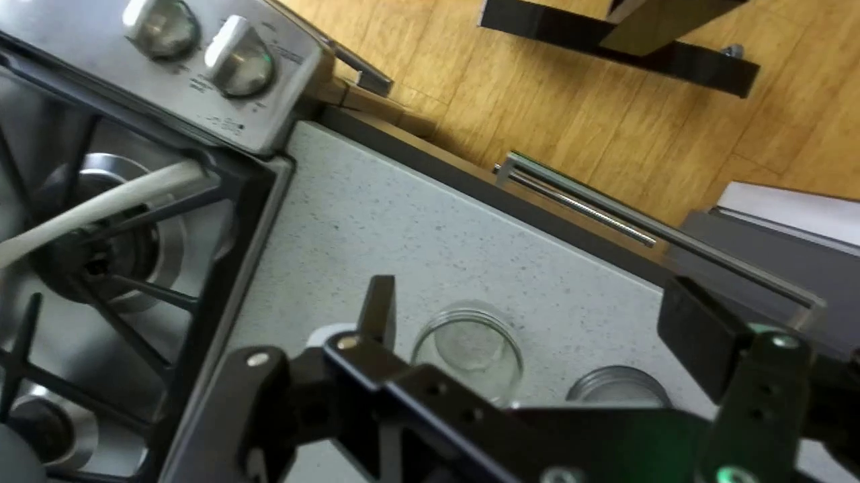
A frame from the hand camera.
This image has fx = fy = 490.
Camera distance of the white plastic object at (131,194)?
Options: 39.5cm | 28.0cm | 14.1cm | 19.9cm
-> 39.5cm
